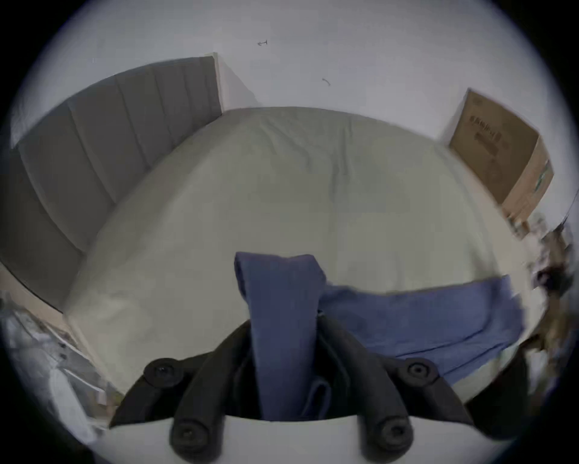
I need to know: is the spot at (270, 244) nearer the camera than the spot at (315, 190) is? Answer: Yes
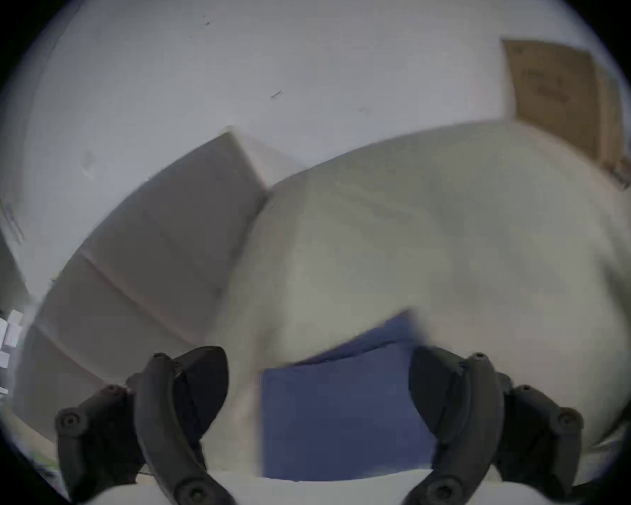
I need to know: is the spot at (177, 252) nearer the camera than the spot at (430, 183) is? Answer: Yes
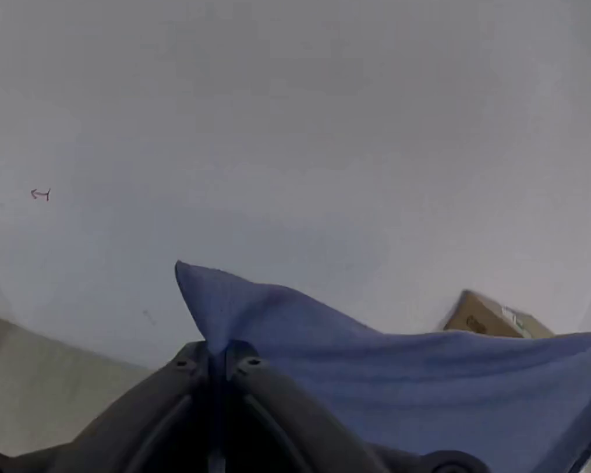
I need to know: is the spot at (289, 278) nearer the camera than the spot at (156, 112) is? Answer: No
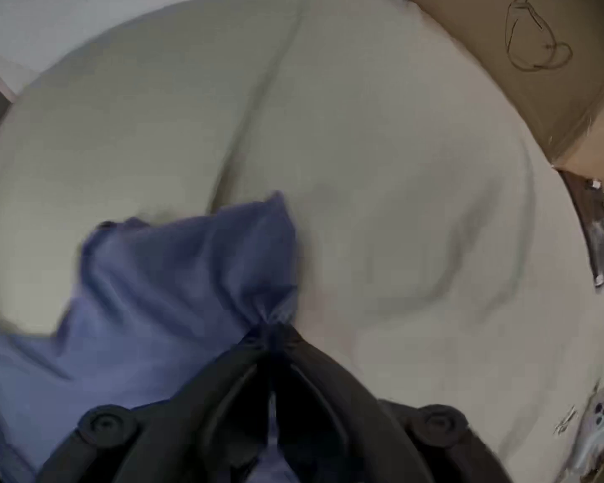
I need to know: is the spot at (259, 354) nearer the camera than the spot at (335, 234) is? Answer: Yes
